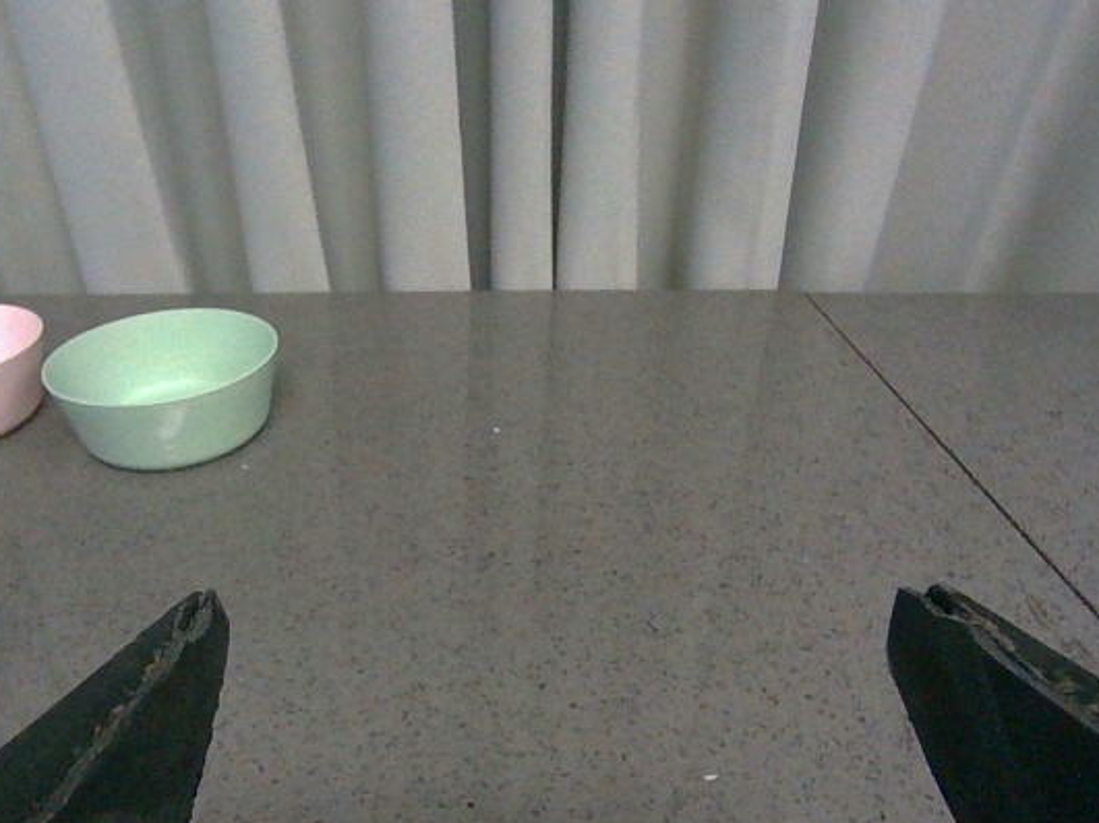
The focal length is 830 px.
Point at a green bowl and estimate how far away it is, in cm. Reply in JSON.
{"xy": [193, 412], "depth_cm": 39.0}
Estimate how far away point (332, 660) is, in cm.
30.1
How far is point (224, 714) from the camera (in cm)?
28.0
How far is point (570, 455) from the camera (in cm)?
42.3
